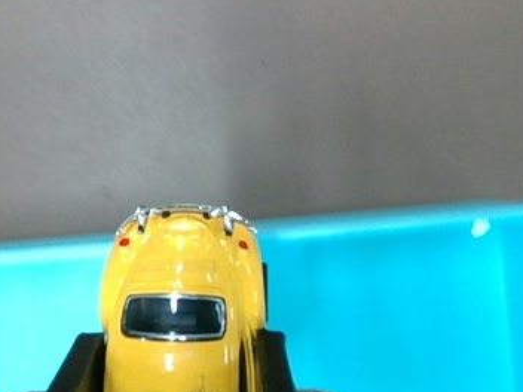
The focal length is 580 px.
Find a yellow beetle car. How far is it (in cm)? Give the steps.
Location: (184, 281)
Edge pixels: (107, 350), (253, 350)
Apparent span = 253 - 107 = 146 px
True span: about 3.6 cm
Distance = focal length * true span / apparent span = 580 * 3.6 / 146 = 14.3 cm
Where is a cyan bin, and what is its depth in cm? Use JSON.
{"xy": [498, 321], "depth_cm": 31.2}
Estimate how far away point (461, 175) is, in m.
0.311
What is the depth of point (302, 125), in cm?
31.4
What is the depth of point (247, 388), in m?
0.143
